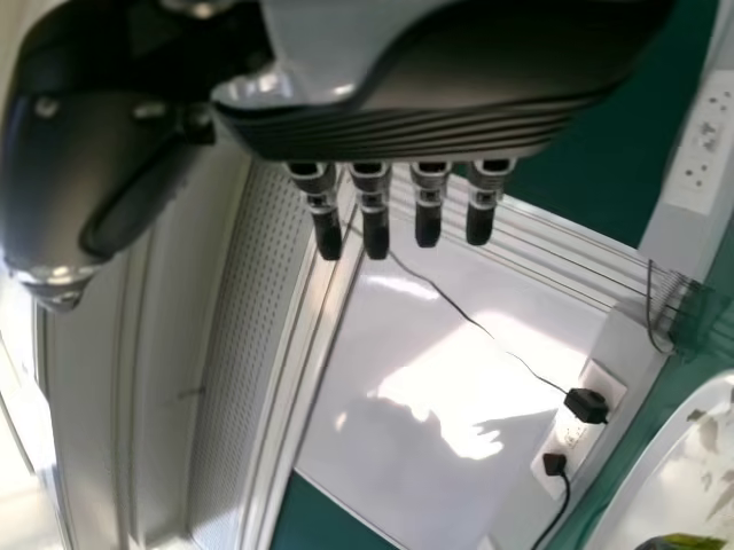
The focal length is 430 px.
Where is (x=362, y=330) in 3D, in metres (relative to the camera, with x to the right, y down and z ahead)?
(-0.070, 0.133, 0.873)

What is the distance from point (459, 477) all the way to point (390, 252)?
46.1 cm

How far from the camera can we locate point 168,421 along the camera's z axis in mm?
1054

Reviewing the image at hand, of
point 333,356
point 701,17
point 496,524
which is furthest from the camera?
point 333,356

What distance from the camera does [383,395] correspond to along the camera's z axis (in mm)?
855

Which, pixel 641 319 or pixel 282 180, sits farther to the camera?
pixel 282 180

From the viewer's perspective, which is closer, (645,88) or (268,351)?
(645,88)

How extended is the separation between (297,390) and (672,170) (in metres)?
0.879

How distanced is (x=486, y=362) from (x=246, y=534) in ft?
3.193

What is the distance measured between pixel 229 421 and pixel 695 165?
1.210m

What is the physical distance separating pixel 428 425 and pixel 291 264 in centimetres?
46.4

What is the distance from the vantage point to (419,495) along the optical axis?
0.816 metres

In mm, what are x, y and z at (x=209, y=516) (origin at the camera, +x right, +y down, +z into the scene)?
(-623, 832, 1206)

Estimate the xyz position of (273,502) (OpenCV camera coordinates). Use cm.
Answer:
(-33.6, 64.4, 103.9)

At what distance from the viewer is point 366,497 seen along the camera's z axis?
2.909 ft

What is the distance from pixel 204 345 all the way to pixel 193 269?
0.780 ft

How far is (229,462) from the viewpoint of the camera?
1117 millimetres

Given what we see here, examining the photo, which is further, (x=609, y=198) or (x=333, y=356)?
(x=333, y=356)

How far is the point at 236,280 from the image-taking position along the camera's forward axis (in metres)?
1.059

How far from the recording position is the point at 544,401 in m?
0.687

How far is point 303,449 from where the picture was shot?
97.4 centimetres

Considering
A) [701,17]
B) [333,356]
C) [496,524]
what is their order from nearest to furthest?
1. [701,17]
2. [496,524]
3. [333,356]

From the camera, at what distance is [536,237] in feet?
2.259
